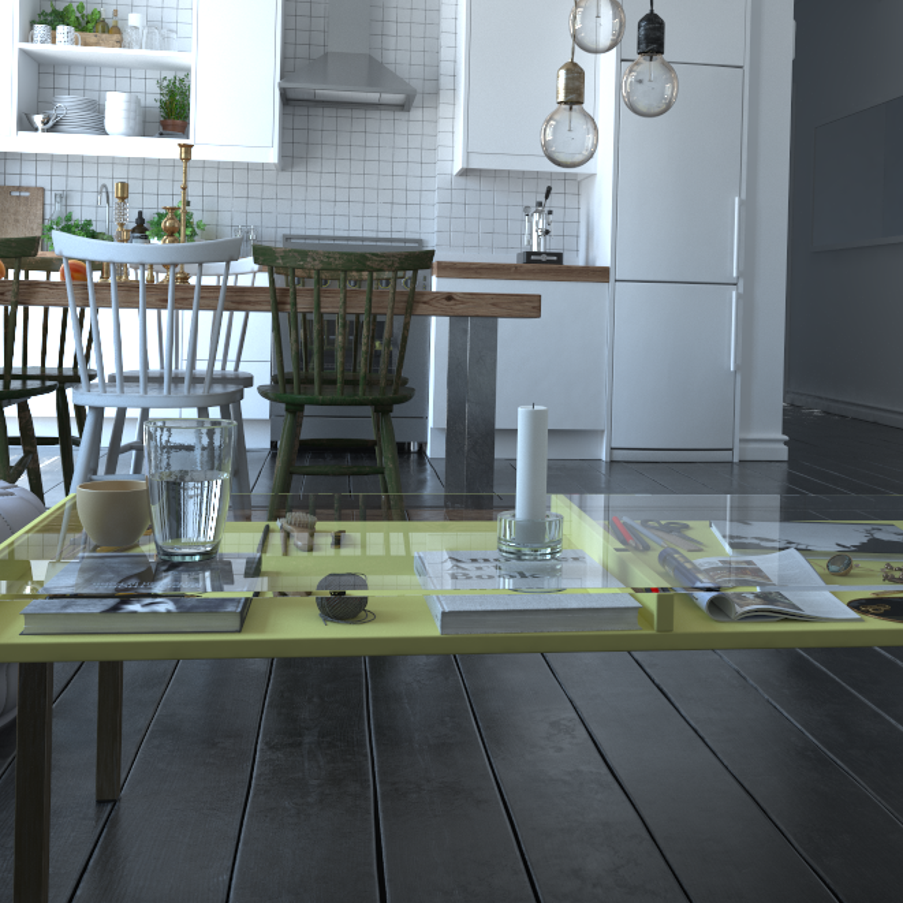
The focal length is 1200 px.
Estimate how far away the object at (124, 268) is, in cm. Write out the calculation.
Edge pixels: (123, 228), (123, 282)
True size ≈ 15.1 cm
Size in the image = 282 − 228 = 54 px
Depth = focal length × true size / size in the image = 1200 × 15.1 / 54 = 335.6 cm
